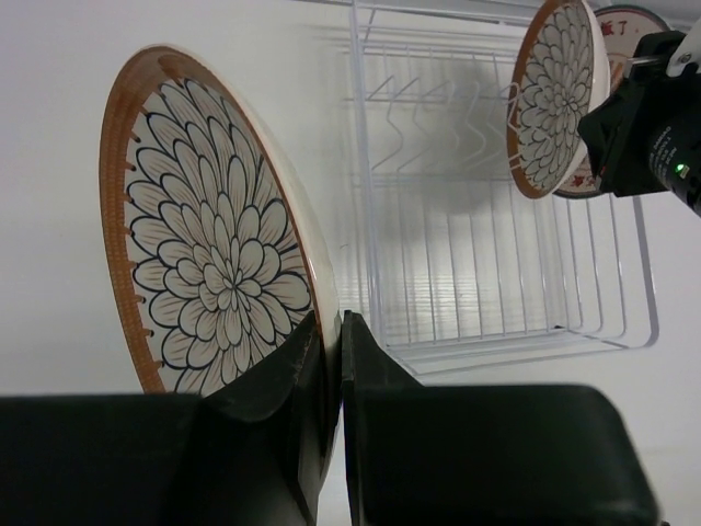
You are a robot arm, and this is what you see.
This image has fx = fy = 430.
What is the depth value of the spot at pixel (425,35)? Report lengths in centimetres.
56.5 cm.
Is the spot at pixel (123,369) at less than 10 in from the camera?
No.
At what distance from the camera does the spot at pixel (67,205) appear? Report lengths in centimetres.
It's 44.4 cm away.
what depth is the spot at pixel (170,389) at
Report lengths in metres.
Maybe 0.235 m.
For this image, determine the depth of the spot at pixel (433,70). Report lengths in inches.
Close to 22.1 in.
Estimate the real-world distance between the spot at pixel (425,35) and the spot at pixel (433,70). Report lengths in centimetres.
It comes to 5.0 cm.
